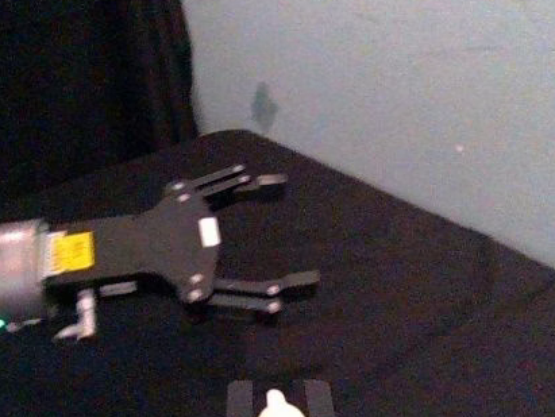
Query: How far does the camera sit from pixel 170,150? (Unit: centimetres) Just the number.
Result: 77.2
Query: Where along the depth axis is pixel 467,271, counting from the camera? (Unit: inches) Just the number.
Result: 17.9
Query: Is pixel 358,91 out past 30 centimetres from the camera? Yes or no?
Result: Yes
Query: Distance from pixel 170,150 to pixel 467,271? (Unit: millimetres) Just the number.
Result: 469
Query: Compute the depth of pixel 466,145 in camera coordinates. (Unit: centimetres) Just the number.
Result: 48.9
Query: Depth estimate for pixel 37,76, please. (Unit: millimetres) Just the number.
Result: 808
